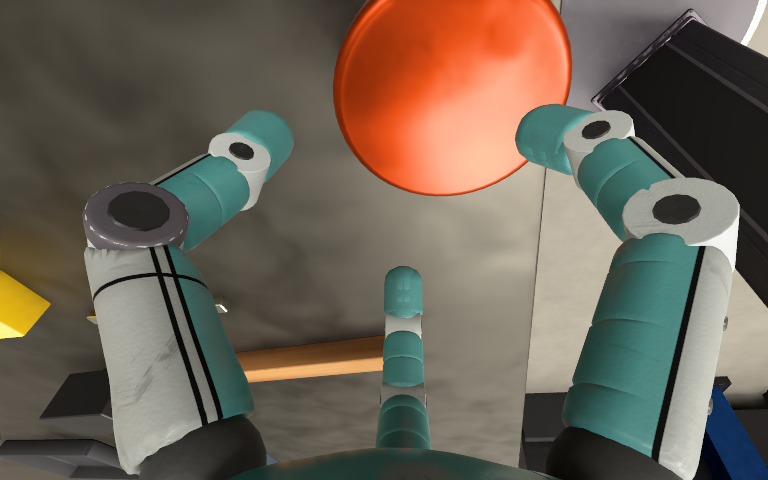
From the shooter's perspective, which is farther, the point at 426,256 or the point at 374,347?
the point at 374,347

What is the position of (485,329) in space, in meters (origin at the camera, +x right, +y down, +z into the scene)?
(0.090, 0.079, 0.317)

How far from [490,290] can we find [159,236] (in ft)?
0.824

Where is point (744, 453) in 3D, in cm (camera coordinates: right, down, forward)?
(205.5, 121.7, 204.8)

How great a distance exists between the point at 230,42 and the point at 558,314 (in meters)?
2.083

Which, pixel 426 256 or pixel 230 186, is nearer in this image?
pixel 230 186

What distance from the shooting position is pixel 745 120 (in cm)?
55.8

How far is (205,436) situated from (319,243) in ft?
0.679

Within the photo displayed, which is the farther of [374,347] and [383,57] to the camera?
[374,347]

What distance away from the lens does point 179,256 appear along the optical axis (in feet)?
0.198

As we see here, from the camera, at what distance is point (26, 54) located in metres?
0.170

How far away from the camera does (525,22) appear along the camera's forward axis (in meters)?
0.116

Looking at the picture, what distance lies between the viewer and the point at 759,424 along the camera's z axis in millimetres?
2279

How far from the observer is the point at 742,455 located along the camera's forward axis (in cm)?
204.4

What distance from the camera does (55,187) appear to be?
22.9 centimetres

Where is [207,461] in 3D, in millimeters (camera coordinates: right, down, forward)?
(-22, 28, 45)

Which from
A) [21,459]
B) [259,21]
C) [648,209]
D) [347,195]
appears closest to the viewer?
[648,209]

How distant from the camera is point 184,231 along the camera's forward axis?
64 mm

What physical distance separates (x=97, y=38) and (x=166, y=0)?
0.042 metres

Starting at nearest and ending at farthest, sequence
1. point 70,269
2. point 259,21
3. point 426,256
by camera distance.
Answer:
point 259,21, point 426,256, point 70,269

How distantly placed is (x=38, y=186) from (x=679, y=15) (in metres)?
1.060

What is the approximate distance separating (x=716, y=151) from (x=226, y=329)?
758 mm

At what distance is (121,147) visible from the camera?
0.671 feet
